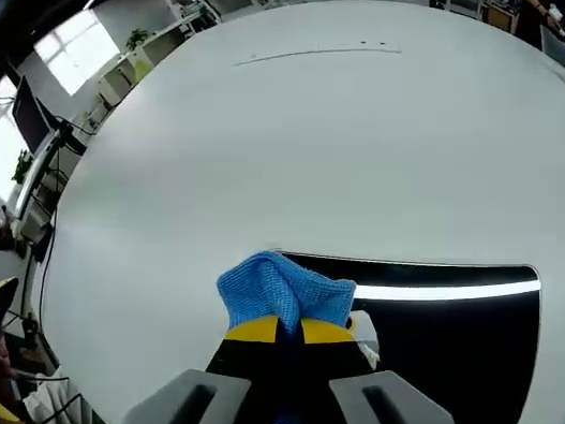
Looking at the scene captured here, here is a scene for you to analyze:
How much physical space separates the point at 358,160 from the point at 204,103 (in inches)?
9.77

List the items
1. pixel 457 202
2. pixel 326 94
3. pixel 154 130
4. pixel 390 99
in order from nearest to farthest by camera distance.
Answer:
pixel 457 202, pixel 390 99, pixel 326 94, pixel 154 130

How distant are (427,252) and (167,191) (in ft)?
0.804

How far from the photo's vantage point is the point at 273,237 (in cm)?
16.3

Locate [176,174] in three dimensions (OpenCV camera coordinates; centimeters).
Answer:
(-11.9, -4.3, 23.1)

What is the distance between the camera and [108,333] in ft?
0.514

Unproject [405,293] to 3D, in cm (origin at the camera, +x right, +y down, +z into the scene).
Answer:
(7.6, 5.0, 11.8)

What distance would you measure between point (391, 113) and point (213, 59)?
42.1cm

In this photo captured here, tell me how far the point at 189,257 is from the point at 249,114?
17.4cm

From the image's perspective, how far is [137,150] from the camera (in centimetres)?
29.5

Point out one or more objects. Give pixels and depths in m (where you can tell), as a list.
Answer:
- white table [276, 139]: 0.213 m
- dark mirror [458, 332]
- bunched blue cleaning cloth [283, 286]: 0.101 m

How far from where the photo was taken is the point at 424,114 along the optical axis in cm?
18.5

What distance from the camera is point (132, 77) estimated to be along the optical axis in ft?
9.358

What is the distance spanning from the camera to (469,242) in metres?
0.120

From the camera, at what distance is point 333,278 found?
135 millimetres

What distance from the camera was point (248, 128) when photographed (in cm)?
23.4

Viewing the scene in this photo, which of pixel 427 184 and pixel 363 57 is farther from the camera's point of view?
pixel 363 57

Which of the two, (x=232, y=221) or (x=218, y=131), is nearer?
(x=232, y=221)
